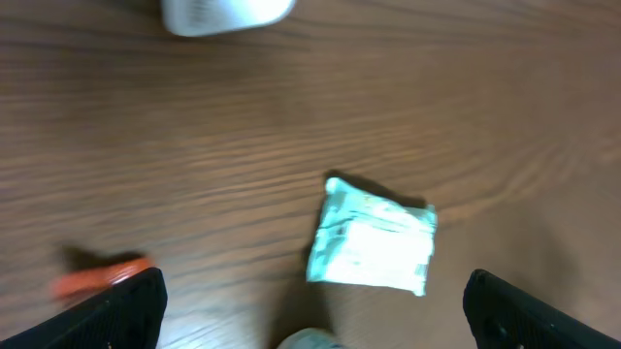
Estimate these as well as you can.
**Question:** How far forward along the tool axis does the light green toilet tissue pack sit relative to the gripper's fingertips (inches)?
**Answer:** 4.9

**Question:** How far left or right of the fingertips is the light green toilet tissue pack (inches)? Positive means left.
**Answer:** -1.9

